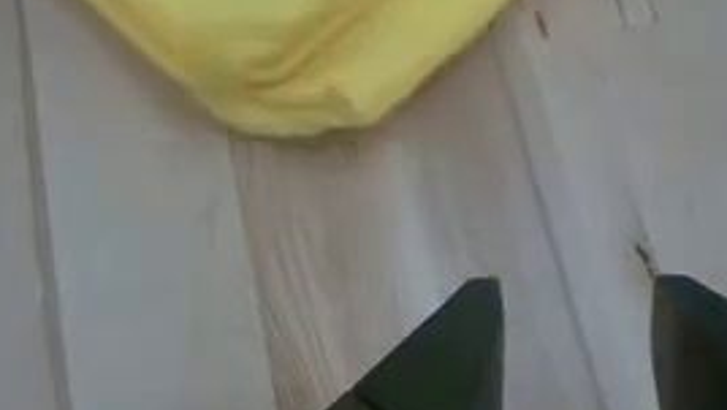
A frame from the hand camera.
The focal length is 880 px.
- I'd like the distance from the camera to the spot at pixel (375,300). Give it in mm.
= 219
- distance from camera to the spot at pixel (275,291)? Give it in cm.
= 21.8
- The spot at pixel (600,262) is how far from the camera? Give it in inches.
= 9.0
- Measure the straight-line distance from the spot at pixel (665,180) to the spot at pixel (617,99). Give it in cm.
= 2.7
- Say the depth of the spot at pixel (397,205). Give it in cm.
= 22.8
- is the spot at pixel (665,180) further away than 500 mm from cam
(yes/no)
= no
